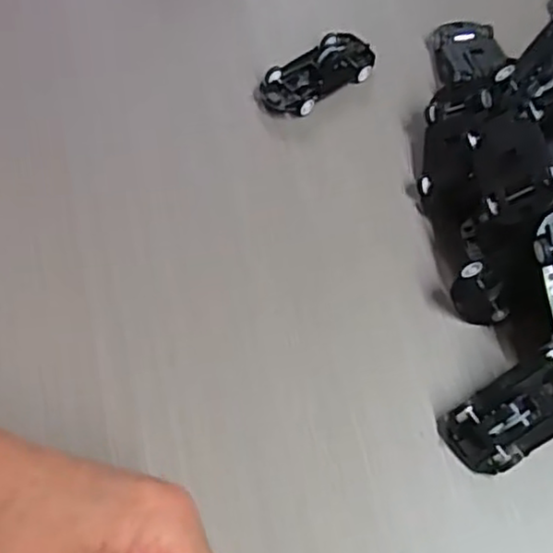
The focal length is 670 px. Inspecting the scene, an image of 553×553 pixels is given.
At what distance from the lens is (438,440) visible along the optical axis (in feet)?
0.897

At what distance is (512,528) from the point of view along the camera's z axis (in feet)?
0.850

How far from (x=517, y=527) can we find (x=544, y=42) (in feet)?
0.694

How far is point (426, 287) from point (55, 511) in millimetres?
188

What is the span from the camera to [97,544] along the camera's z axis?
18.7 cm

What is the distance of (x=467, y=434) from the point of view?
268 millimetres

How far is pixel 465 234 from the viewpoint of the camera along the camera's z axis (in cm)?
30.1

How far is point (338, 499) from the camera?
26.8 cm

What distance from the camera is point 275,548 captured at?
26.1 centimetres

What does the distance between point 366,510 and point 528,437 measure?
0.227ft

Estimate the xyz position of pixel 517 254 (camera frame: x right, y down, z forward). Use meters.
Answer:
(0.099, -0.008, 0.282)

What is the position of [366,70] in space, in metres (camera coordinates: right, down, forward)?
(0.047, -0.107, 0.363)

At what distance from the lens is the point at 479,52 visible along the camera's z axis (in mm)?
360

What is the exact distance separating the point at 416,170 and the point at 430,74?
0.223 feet

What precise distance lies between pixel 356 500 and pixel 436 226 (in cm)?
13.0

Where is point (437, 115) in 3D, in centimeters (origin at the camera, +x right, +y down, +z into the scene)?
(7.7, -7.7, 33.5)

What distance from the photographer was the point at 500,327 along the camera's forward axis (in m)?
0.297
